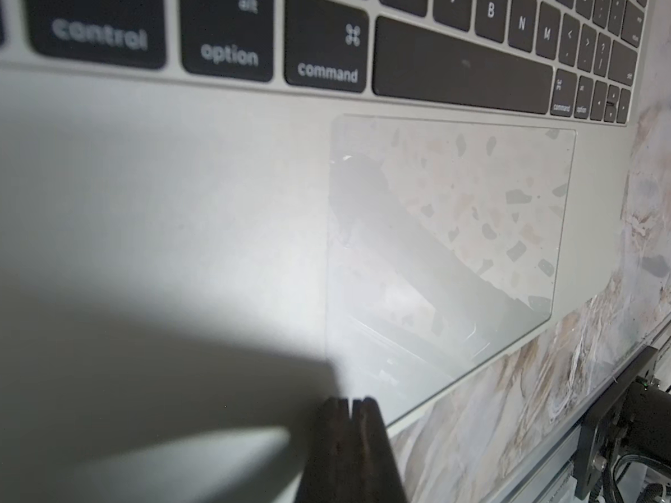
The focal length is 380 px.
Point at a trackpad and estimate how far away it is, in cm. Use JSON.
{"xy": [449, 196], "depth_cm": 11.8}
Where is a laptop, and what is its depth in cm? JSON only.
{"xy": [239, 98], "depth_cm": 6.9}
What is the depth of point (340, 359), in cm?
9.9
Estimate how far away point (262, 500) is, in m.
0.090
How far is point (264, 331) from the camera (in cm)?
8.2
